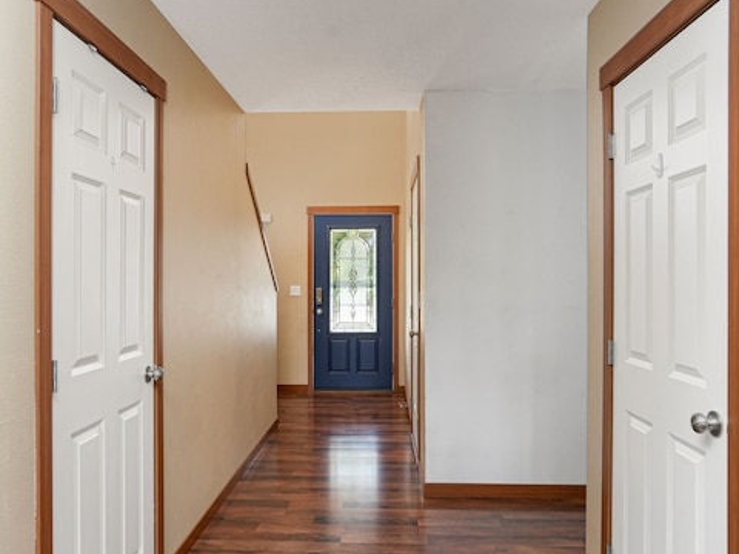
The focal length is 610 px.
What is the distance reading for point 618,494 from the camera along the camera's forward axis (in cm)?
219

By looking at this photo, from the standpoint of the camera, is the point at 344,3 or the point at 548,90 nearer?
the point at 344,3

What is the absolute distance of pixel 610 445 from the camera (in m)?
2.24

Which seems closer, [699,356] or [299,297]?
[699,356]

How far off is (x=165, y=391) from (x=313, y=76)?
1.85 m

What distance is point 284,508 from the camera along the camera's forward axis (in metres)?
3.40

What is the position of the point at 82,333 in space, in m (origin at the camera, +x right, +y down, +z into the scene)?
(-0.88, 0.17, 1.83)

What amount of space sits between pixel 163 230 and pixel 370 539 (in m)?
1.80

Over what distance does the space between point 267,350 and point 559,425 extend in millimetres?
2327

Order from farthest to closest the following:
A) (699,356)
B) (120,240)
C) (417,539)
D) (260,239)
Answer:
(260,239), (417,539), (120,240), (699,356)

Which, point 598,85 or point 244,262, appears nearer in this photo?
point 598,85

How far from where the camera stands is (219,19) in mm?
2564

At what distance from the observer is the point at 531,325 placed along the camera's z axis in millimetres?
3618

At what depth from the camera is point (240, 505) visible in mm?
3444

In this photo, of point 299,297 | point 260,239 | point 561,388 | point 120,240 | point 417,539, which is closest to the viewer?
point 120,240

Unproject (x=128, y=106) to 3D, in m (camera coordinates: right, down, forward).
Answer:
(-0.86, -0.61, 2.16)

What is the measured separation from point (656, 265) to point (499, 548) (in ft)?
5.67

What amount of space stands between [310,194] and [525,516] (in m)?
4.52

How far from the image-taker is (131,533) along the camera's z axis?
2208mm

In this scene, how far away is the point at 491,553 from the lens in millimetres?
2876

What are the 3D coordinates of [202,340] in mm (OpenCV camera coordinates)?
(-843, 323, 3031)

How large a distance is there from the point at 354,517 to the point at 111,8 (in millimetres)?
2655

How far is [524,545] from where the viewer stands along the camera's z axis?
2963mm
